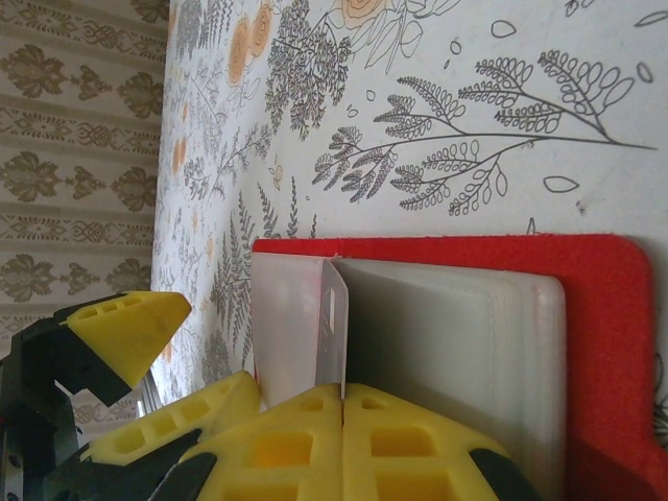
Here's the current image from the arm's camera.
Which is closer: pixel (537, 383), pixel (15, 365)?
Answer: Pixel (537, 383)
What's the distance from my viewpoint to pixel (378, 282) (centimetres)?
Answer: 10.5 centimeters
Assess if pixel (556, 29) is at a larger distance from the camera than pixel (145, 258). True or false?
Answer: False
